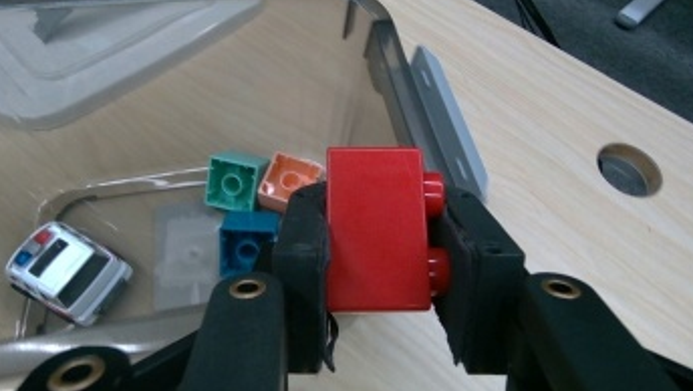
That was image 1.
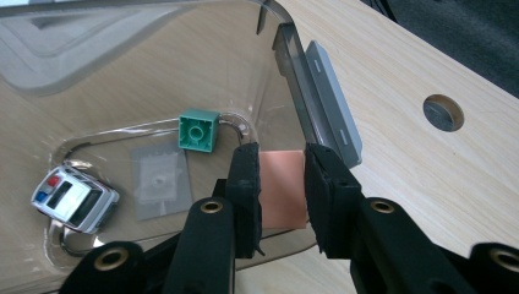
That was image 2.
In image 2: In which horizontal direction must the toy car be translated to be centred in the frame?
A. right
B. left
A

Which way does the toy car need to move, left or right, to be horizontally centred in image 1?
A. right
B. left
A

